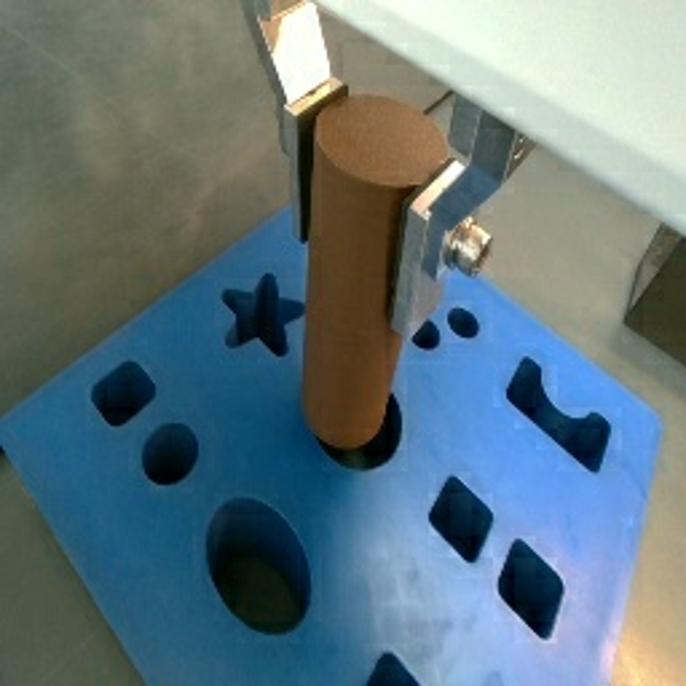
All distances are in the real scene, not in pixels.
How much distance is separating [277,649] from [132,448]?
0.085 meters

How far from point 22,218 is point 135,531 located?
14.9cm

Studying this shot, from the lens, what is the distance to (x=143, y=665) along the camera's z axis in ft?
0.451

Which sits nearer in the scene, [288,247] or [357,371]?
[357,371]

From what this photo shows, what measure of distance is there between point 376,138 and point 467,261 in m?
0.039

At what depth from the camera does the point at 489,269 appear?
0.355 m

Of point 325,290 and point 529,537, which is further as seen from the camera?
point 529,537

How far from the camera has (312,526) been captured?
0.554 ft

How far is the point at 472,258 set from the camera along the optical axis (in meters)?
0.111

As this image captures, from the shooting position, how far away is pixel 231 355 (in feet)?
0.678

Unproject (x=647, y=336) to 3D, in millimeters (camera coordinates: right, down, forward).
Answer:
(253, -6, 337)

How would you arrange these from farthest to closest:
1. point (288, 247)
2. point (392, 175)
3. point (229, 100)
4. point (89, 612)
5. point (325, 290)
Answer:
1. point (229, 100)
2. point (288, 247)
3. point (89, 612)
4. point (325, 290)
5. point (392, 175)

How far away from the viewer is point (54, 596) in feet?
0.606

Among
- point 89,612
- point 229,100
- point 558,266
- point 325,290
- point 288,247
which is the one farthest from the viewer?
point 558,266

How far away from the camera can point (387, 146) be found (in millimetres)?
123

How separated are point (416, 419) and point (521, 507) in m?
0.054

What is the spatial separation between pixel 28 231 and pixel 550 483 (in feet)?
0.922

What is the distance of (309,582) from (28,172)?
0.215 meters

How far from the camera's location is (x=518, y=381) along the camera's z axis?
0.240 metres

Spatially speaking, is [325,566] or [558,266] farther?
[558,266]

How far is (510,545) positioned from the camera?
0.177m

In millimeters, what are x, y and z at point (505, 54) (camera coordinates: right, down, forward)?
(28, -36, 69)

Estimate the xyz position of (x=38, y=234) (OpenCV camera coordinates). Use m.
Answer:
(-0.159, -0.045, 0.223)
